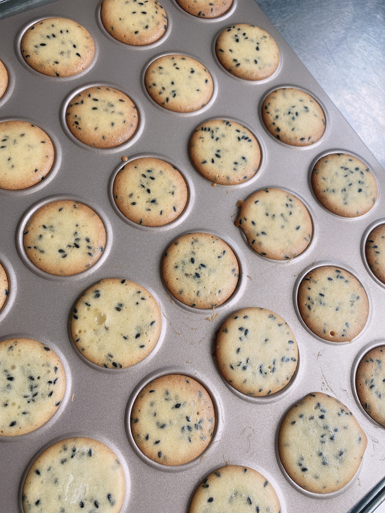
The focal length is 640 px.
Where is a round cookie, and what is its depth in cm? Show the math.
Pixel: (321, 443)
Opposite edges: (314, 392), (327, 492)
Apparent size = sqrt((327 - 314)^2 + (492 - 392)^2) = 101 px
True size: about 4.6 cm
Distance = focal length * true size / apparent size = 640 * 4.6 / 101 = 29.1 cm
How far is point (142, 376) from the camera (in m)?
0.292
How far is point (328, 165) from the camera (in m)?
0.344
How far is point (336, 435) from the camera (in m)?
0.294
